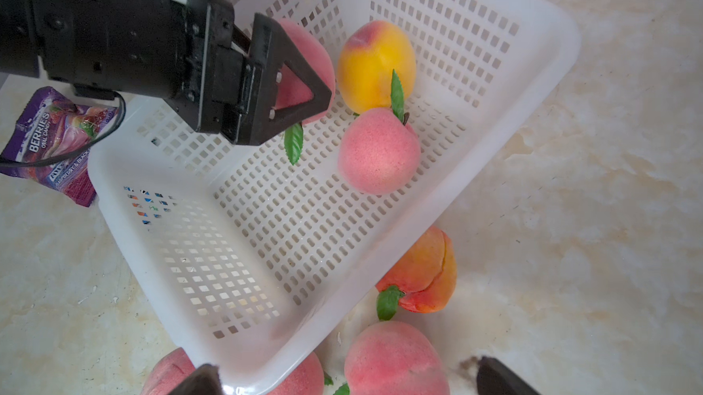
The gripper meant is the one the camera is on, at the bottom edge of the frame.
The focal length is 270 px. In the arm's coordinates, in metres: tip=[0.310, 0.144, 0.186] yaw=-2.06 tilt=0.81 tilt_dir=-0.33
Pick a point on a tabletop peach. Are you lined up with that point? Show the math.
Tabletop peach: at (396, 387)
Where the gripper would land if lowered straight down: (373, 351)
Offset right in the image ≈ 0.014 m
Offset up in the image ≈ -0.021 m
Image right, in the arm's axes = (cos(yaw), sin(yaw)) = (cos(-2.06), sin(-2.06)) = (-0.470, -0.883)
Image up, in the arm's axes = (-sin(yaw), cos(yaw)) = (0.883, -0.470)
Move = offset right * image right + offset up * image up = 0.014 * (-0.470, -0.883) + (-0.021) * (0.883, -0.470) = (-0.025, -0.002) m
Goal = tip + move = (0.310, 0.144) + (-0.025, -0.002) = (0.285, 0.142) m
Length of the move = sqrt((-0.025)^2 + (-0.002)^2) = 0.025 m
Lined up (within 0.02 m)? 0.025 >= 0.02, so no
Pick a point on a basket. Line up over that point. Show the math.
Basket: at (112, 169)
Where the gripper would land if lowered straight down: (373, 351)
Offset right in the image ≈ -0.227 m
Offset up in the image ≈ 0.137 m
Image right, in the arm's axes = (cos(yaw), sin(yaw)) = (cos(-2.06), sin(-2.06)) = (-0.470, -0.883)
Image up, in the arm's axes = (-sin(yaw), cos(yaw)) = (0.883, -0.470)
Move = offset right * image right + offset up * image up = -0.227 * (-0.470, -0.883) + 0.137 * (0.883, -0.470) = (0.228, 0.136) m
Goal = tip + move = (0.310, 0.144) + (0.228, 0.136) = (0.538, 0.280) m
Length of the move = sqrt(0.228^2 + 0.136^2) = 0.265 m
Already lined up (within 0.02 m)? 0.265 >= 0.02, so no
